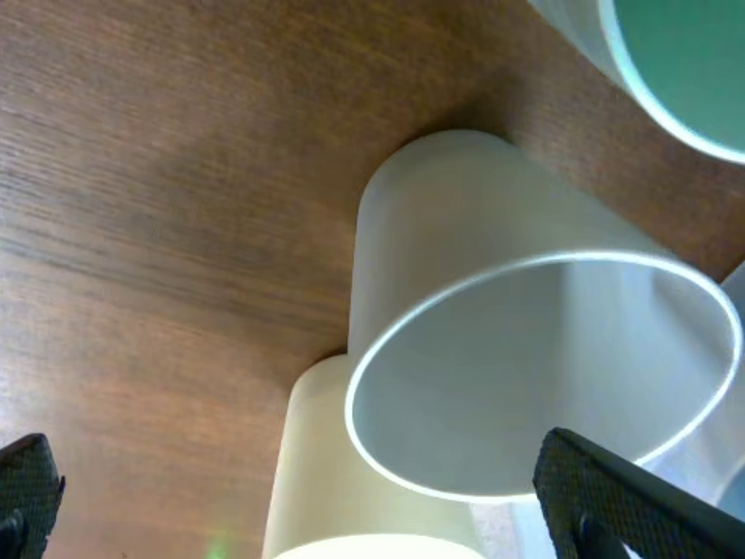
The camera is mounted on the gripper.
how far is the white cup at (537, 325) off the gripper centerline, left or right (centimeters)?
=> Right 7.1 cm.
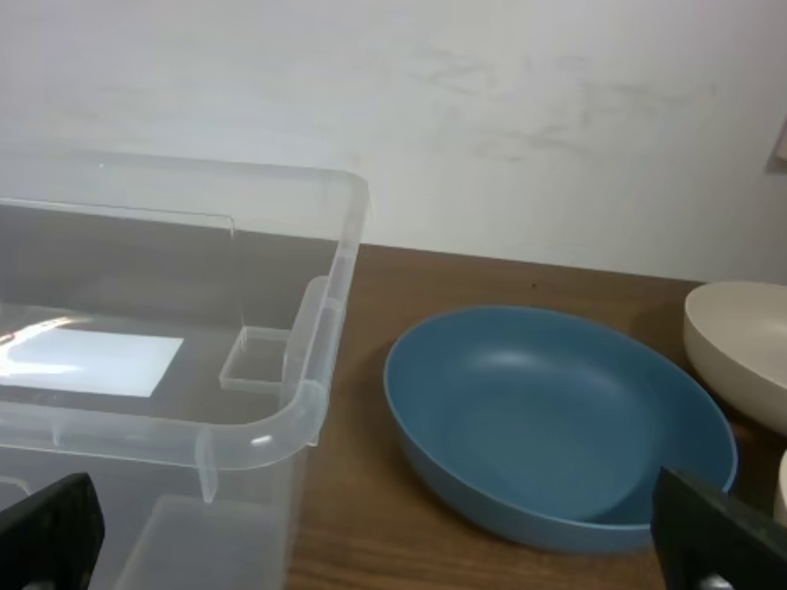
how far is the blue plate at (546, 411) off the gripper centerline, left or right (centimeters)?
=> Right 12.5 cm.
